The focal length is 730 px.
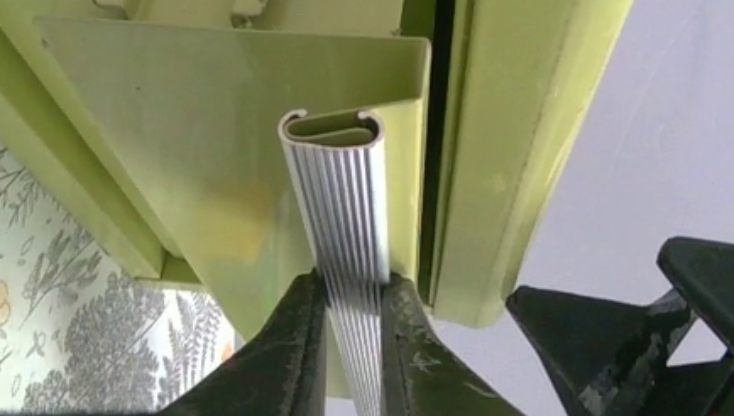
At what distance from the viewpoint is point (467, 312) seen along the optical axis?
31.9 cm

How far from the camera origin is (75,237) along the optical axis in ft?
0.96

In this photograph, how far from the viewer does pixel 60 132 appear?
9.22 inches

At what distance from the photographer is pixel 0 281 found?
0.798ft

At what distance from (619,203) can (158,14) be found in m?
0.49

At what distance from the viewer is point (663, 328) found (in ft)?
1.12

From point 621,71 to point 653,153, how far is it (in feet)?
0.21

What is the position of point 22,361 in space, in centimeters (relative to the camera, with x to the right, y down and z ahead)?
(-12.5, 5.6, 26.2)

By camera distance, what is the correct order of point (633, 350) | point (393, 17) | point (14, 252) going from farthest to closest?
point (633, 350)
point (14, 252)
point (393, 17)

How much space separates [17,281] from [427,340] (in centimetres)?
19.9

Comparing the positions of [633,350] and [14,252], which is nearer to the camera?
[14,252]

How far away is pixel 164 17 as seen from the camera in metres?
0.11

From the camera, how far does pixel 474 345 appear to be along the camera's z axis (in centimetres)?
58.5

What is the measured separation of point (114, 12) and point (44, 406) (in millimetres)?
216

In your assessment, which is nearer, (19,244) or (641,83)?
(19,244)

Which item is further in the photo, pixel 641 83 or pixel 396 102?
pixel 641 83

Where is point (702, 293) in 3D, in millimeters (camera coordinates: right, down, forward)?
(108, 27, 234)

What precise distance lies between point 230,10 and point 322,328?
1.95 inches

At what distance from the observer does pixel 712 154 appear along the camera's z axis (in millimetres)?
531

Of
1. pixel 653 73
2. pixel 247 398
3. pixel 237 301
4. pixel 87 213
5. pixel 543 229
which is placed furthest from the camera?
pixel 543 229

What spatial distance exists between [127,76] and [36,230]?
16.5 centimetres

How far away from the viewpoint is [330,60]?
0.11 m

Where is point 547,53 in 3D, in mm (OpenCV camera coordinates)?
(38, -32, 151)
